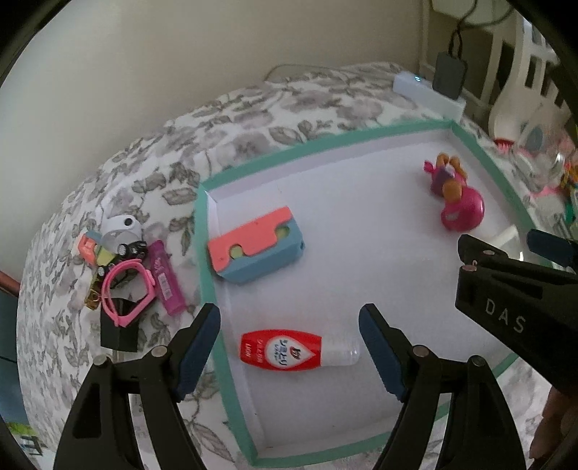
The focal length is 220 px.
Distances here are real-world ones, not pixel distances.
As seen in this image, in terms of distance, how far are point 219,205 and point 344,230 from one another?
0.393 ft

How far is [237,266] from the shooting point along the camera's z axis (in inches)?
6.09

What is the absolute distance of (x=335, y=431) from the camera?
0.367 feet

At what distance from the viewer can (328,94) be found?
0.264 meters

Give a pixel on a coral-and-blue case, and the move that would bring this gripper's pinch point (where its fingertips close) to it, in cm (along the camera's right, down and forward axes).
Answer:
[255, 250], offset (-2.3, -3.4, 2.6)

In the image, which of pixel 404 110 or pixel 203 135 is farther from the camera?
pixel 203 135

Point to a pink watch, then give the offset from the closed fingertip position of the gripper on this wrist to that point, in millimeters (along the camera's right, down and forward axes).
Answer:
(125, 291), offset (-179, 12, 63)

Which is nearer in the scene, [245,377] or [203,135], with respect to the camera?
[245,377]

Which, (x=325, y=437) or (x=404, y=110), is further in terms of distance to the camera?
(x=404, y=110)

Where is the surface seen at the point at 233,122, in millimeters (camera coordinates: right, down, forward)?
(-77, -180, 272)

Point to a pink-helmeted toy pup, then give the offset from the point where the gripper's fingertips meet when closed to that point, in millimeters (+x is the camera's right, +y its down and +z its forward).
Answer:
(457,203), offset (128, -69, -2)

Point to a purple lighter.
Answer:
[166,278]

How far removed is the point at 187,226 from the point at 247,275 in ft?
0.318

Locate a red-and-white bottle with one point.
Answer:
(293,351)

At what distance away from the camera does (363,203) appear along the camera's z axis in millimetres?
178

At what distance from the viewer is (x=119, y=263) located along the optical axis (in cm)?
17.3

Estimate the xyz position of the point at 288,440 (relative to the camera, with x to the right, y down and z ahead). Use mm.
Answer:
(0, 135, 114)

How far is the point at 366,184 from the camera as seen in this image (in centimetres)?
18.6

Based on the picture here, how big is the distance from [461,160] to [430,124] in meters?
0.054

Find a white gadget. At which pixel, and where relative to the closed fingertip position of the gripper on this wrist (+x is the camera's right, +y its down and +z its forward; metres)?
[121,228], offset (-0.169, -0.056, 0.049)

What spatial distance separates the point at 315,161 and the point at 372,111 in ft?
0.436

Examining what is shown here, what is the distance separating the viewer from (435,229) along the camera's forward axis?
15.6cm

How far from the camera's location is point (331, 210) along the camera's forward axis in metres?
0.181
